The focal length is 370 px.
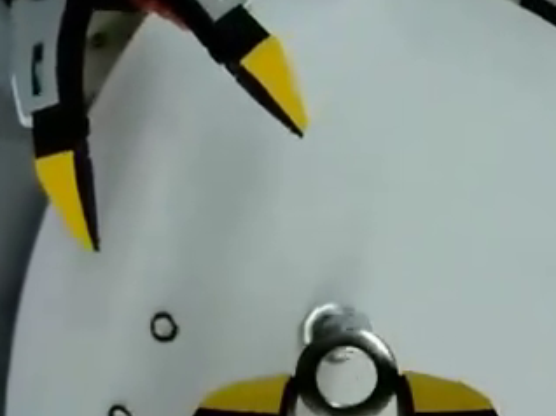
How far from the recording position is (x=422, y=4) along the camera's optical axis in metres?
0.317

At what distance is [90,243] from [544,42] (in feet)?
1.568

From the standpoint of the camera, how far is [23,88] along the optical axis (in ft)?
0.447

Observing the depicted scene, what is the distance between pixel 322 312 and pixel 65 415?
195 millimetres

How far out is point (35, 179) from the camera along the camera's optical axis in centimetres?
23.5

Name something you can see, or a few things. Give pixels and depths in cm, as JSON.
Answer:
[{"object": "large washer", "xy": [345, 373], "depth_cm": 21.5}]

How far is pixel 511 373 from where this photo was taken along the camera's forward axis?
0.707 feet

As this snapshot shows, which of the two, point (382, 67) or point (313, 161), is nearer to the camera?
point (313, 161)

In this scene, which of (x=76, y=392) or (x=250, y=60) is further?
(x=76, y=392)

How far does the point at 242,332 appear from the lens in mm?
221

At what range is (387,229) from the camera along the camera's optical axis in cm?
24.5

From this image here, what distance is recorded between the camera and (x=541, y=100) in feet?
0.957

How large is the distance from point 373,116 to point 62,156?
21.6 centimetres

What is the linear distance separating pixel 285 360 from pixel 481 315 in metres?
0.142

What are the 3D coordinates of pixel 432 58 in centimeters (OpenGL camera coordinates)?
(13.5, 13.7, -29.4)

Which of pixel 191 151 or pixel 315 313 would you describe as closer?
pixel 315 313

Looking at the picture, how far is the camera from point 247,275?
23.2 cm

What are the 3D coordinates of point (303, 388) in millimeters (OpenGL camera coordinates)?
(8, -65, -123)
